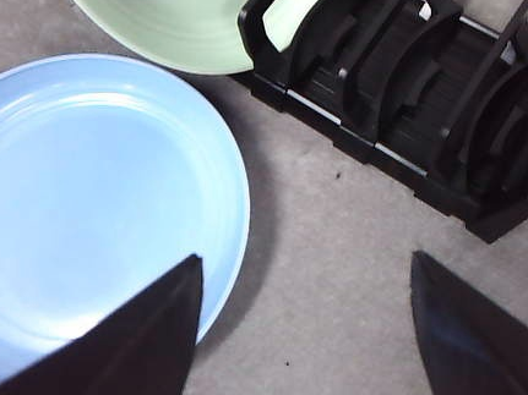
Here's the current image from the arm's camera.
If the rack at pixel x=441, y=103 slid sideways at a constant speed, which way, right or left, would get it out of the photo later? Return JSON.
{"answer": "left"}
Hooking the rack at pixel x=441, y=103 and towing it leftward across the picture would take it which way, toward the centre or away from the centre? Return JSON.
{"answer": "toward the centre"}
